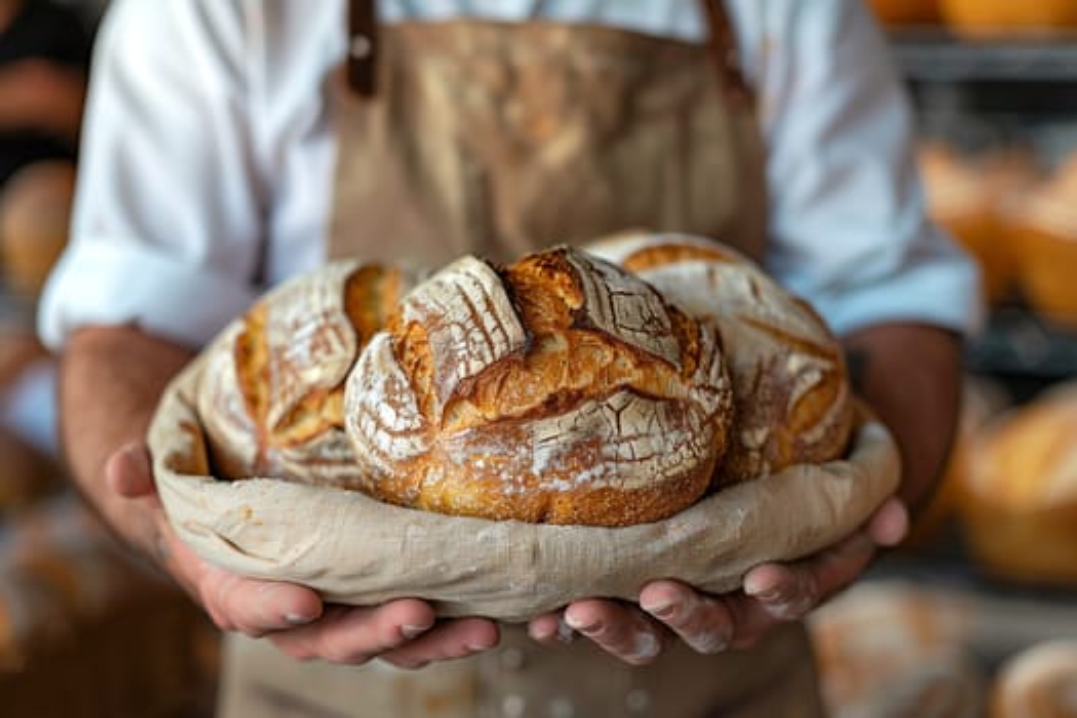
The longest visible dimension of the round bread loaf at 538,394 is 18.6 centimetres.
distance from the cloth wrapped around bread at 507,440 to the round bread loaf at 538,394 is roughly 2.6 centimetres
The actual length of the cloth wrapped around bread at 507,440 is close to 35.8 centimetres.
In this image, the depth of the cloth wrapped around bread at 507,440 is roughly 110.8 centimetres.
